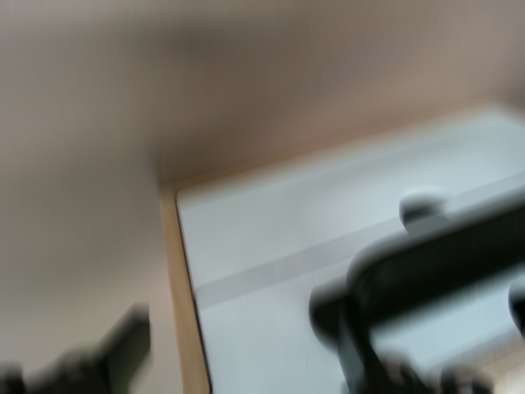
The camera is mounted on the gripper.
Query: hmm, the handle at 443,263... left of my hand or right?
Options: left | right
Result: right
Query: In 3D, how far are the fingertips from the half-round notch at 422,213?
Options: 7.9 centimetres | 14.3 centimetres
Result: 14.3 centimetres
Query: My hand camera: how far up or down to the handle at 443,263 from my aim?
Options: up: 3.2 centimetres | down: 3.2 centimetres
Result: up: 3.2 centimetres
